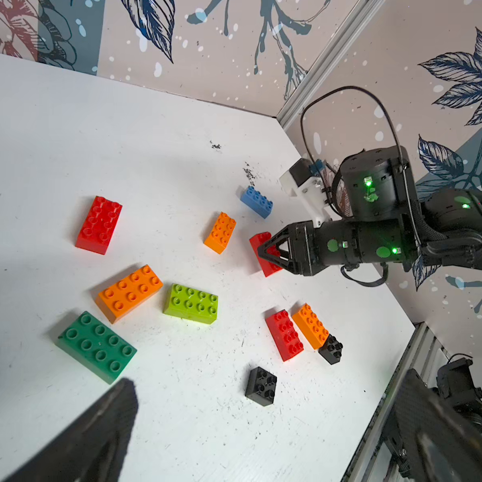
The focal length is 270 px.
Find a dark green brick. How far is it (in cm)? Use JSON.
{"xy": [92, 344], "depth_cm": 25.4}
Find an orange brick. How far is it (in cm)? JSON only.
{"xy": [140, 285], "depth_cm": 31.1}
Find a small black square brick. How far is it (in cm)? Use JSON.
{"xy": [261, 387], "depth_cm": 33.6}
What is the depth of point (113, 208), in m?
0.341
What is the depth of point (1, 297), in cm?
25.0
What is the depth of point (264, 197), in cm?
55.8
